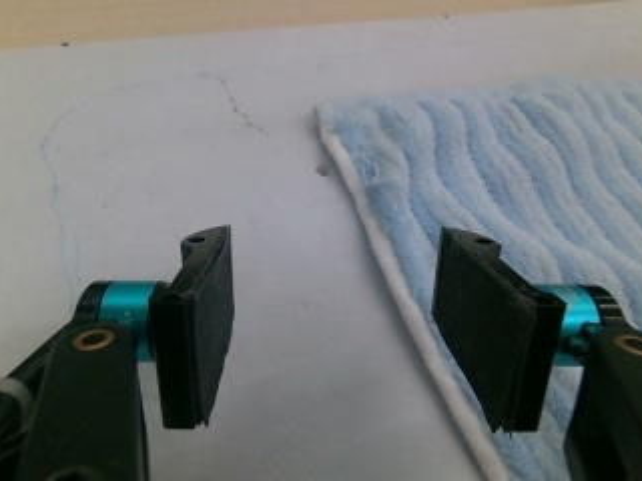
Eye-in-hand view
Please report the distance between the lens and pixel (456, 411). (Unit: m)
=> 0.124 m or so.
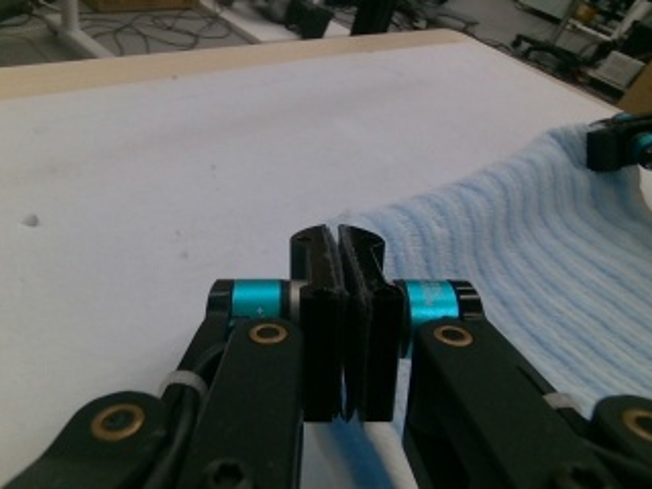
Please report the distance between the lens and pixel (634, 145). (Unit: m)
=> 0.247 m or so.
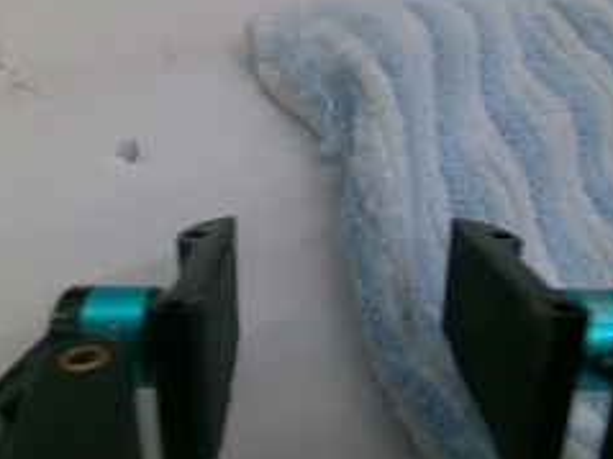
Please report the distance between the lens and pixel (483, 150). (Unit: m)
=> 0.146 m or so.
